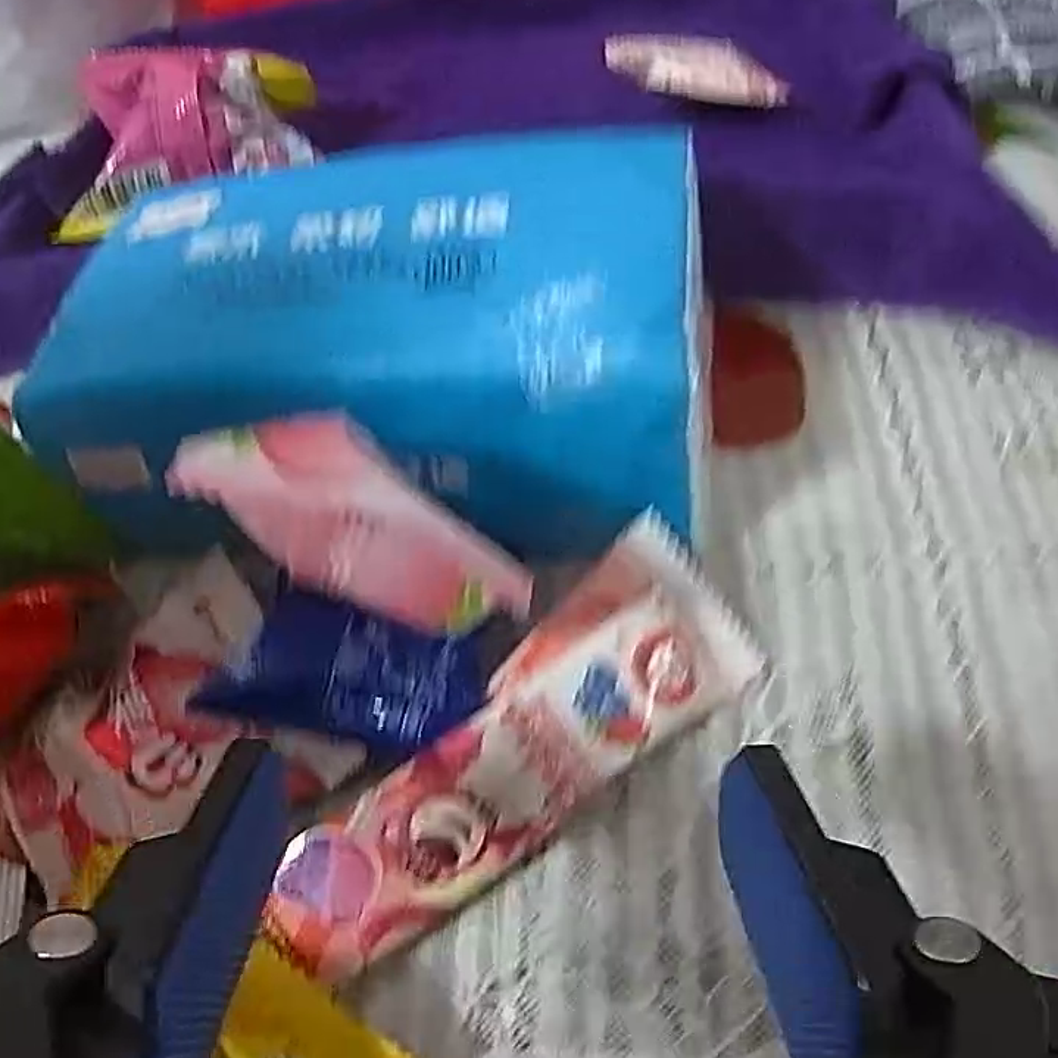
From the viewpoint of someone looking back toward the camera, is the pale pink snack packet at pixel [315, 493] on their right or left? right
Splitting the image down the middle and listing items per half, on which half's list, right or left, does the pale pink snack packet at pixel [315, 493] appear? left
